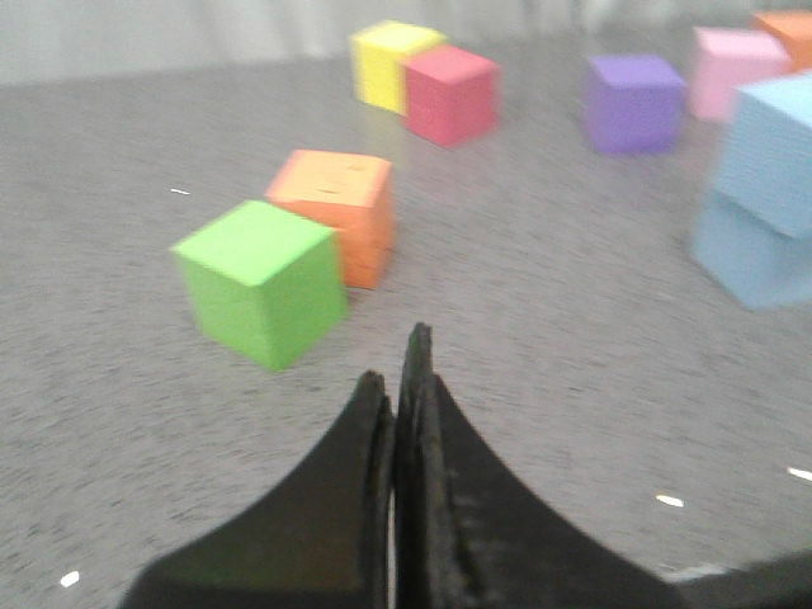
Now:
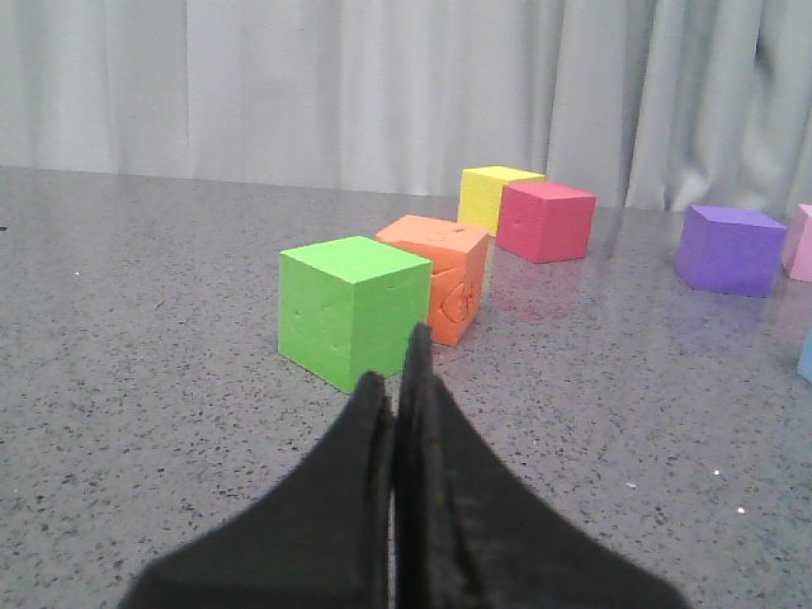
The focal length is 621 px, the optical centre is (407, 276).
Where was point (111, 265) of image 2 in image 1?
[6, 242]
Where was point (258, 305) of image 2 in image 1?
[172, 269]
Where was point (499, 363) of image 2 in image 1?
[417, 300]
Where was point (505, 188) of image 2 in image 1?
[405, 67]
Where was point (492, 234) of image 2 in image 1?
[401, 112]
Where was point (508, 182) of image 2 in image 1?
[406, 56]
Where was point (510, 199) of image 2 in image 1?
[412, 81]
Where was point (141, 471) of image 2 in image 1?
[98, 508]
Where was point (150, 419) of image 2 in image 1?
[95, 445]
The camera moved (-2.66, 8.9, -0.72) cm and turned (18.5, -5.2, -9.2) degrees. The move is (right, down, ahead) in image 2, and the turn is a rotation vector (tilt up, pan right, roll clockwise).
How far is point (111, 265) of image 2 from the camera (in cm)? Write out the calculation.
In image 1: (6, 242)
Lens distortion: small
With the camera's turn undone = (6, 242) rotated by (-18.5, 5.2, 9.2) degrees = (70, 384)
Parallax in y = 384 - 265 = 119 px
Pixels from centre = 384 - 276 = 108 px
Depth = (focal length * move down - pixels from centre * move ahead) / parallax = (621 * 8.9 - 108 * (-0.72)) / 119 = (5526.9 - (-77.76)) / 119 = 5604.66 / 119 = 47.1 cm
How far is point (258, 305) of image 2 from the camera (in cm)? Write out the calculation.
In image 1: (172, 269)
Lens distortion: small
With the camera's turn undone = (172, 269) rotated by (-18.5, 5.2, 9.2) degrees = (215, 438)
Parallax in y = 438 - 305 = 133 px
Pixels from centre = 438 - 276 = 162 px
Depth = (focal length * move down - pixels from centre * move ahead) / parallax = (621 * 8.9 - 162 * (-0.72)) / 133 = (5526.9 - (-116.64)) / 133 = 5643.54 / 133 = 42.4 cm
